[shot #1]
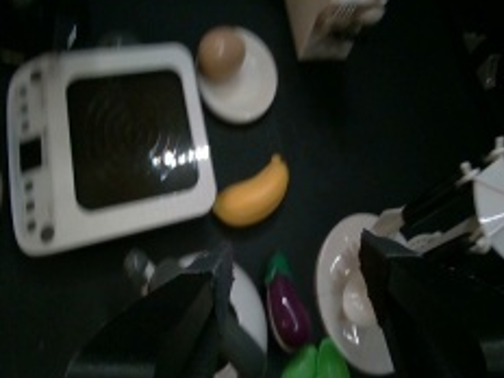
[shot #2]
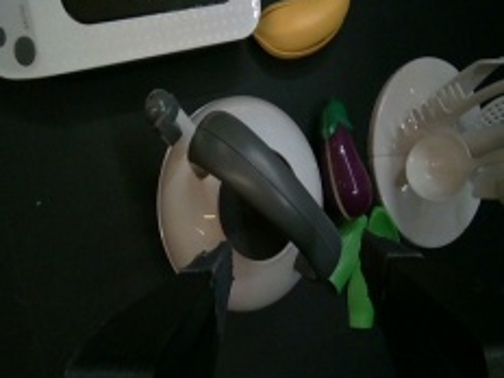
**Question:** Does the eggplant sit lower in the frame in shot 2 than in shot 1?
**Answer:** no

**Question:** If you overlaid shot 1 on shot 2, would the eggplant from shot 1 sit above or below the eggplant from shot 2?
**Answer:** below

